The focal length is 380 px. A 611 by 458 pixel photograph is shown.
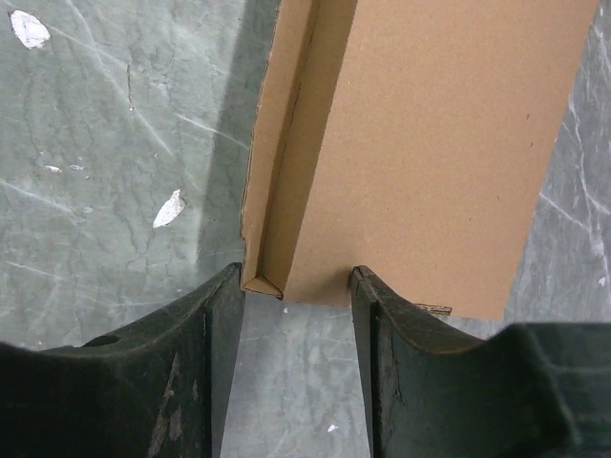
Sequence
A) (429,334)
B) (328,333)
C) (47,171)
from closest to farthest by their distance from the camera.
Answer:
(429,334) < (47,171) < (328,333)

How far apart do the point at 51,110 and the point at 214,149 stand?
0.055 m

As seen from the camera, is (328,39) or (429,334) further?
(328,39)

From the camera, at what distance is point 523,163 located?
182 mm

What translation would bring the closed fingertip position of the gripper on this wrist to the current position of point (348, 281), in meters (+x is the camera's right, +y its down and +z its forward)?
(0.018, 0.005, 0.001)

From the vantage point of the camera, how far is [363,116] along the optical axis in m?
0.138

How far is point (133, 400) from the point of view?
57mm

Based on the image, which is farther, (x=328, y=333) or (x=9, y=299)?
(x=328, y=333)

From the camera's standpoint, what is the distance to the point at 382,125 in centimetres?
14.3

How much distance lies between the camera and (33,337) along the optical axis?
0.439 feet

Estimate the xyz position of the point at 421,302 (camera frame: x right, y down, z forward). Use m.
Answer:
(0.050, 0.035, 0.172)

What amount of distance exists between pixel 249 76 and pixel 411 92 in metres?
0.064

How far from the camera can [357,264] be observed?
5.92 inches

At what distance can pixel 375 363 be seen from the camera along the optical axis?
9.5cm

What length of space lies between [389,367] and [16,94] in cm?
13.8

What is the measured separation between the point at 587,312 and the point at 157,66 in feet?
1.137

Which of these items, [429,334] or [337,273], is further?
[337,273]

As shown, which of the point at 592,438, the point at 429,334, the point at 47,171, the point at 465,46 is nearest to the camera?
the point at 592,438

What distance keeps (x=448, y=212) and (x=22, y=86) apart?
16.6 centimetres

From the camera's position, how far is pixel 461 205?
0.561 feet

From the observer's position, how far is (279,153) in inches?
5.95

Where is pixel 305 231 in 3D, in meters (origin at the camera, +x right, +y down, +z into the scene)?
(-0.003, 0.002, 0.138)

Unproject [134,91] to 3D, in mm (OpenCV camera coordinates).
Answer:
(-64, -48, 133)

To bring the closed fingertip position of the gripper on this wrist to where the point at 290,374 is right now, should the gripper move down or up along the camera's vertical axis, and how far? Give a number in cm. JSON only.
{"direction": "down", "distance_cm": 5.6}

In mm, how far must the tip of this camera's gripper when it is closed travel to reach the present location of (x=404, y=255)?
44

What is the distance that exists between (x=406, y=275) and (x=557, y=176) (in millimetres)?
157

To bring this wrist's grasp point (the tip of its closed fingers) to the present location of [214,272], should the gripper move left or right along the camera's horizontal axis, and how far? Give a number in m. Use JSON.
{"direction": "left", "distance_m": 0.038}
